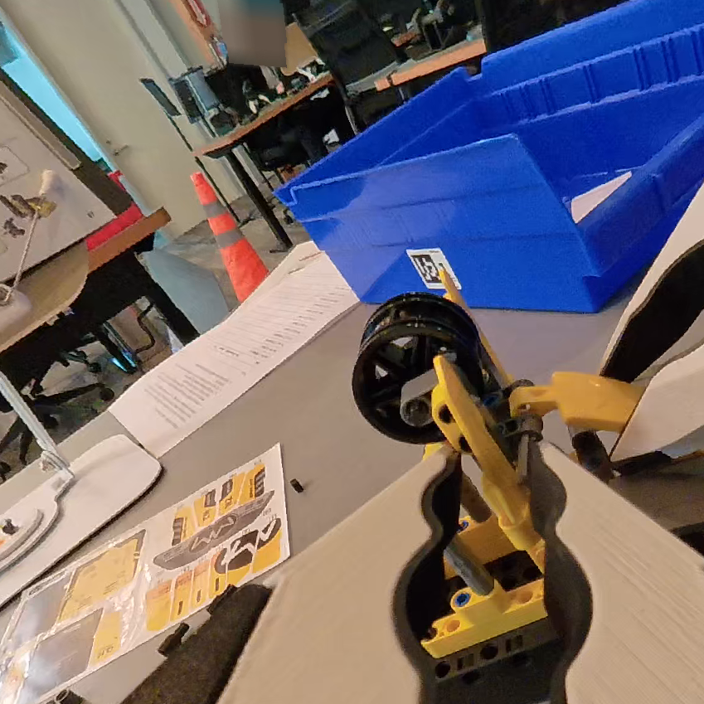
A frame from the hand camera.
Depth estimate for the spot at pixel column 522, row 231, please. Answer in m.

The camera is 0.368 meters from the spot at pixel column 522, row 231.

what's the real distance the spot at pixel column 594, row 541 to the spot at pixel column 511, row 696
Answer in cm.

Just about 11.0 centimeters.

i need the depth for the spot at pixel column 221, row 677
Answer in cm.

Depth: 7.8 centimeters.

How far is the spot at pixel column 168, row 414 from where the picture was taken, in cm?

Estimated at 61.1 centimeters.

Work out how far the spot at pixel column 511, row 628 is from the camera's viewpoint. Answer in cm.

Roughly 16.6 centimeters from the viewpoint.

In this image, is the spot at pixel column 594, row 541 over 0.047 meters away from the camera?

yes

